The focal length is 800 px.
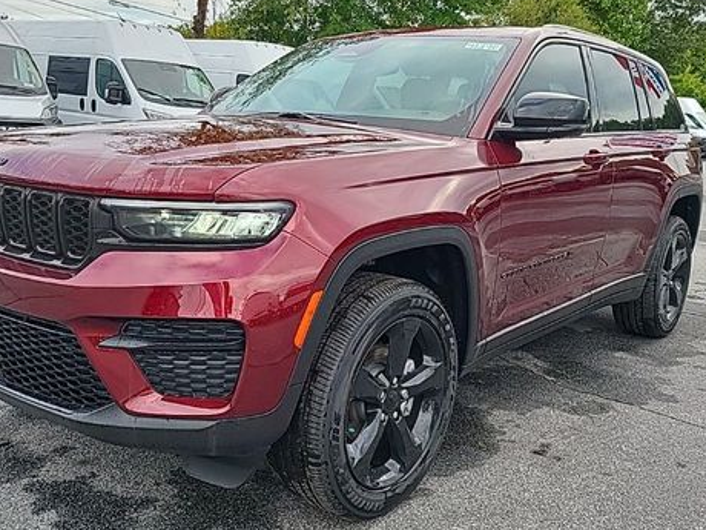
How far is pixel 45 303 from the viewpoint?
7.40 feet

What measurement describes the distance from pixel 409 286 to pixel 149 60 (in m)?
11.5

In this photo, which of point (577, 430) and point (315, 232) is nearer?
point (315, 232)

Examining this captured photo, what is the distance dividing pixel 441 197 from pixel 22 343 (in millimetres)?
1437

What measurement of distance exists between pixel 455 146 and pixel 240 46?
45.7 ft

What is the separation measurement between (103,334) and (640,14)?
39.5 meters

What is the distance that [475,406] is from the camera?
3779mm

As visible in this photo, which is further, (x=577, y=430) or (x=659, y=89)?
(x=659, y=89)

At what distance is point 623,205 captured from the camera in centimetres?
417

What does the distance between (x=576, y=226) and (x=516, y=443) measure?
3.36ft

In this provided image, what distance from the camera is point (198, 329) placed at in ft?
7.07

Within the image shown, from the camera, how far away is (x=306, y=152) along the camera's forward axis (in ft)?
8.31

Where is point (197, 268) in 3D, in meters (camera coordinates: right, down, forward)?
(-0.42, 0.01, 2.14)

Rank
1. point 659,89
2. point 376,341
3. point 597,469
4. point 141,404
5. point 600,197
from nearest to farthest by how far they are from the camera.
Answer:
point 141,404, point 376,341, point 597,469, point 600,197, point 659,89

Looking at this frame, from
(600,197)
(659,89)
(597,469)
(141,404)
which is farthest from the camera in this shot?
(659,89)

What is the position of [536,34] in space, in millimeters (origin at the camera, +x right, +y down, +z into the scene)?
(831, -1045, 3610)

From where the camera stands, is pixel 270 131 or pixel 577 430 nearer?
pixel 270 131

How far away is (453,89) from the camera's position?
3.34 m

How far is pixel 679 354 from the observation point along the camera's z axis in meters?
4.86

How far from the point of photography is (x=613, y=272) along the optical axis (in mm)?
4241

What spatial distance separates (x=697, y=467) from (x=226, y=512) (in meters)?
1.89

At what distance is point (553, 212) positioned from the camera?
345cm

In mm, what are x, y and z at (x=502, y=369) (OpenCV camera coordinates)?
(804, 560, 4324)
